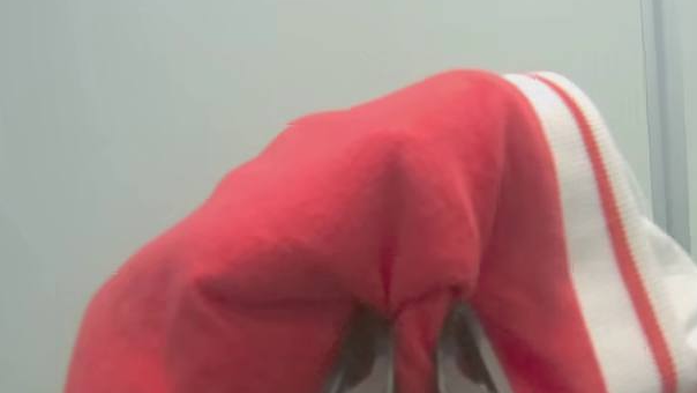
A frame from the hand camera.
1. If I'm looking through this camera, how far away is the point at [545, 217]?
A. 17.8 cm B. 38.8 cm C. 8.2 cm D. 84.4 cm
C. 8.2 cm
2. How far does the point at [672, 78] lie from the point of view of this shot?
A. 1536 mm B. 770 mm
B. 770 mm
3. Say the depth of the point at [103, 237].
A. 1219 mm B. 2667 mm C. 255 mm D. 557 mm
D. 557 mm
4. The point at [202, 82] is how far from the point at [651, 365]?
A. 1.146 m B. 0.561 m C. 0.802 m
B. 0.561 m
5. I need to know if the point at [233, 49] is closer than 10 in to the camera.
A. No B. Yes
A. No
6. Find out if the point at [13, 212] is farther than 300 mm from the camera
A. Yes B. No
A. Yes
